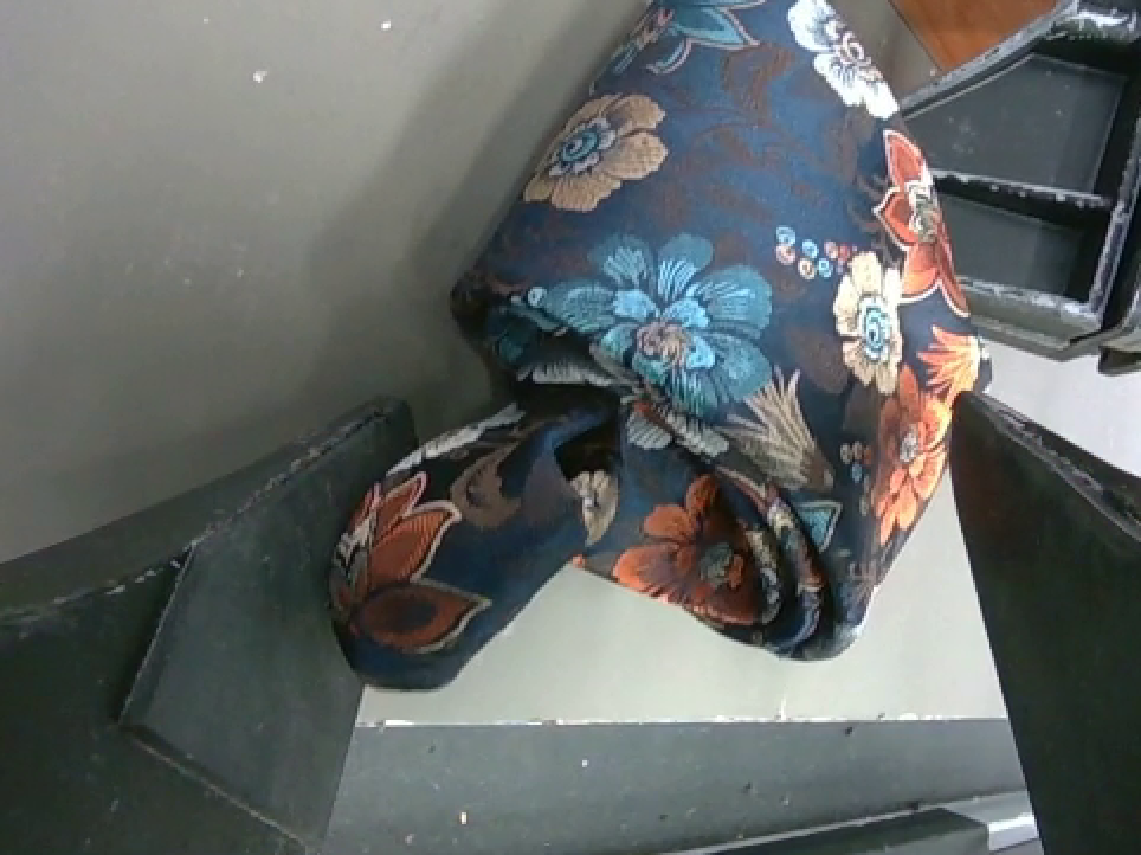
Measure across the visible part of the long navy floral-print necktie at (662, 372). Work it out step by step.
Physical size ≈ 8.1 cm
Edges: (474, 268), (919, 515)
Size in the image = √((919 − 474)² + (515 − 268)²) = 509 px
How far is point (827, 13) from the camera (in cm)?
15.5
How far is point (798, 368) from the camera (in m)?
0.13
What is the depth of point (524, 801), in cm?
19.1
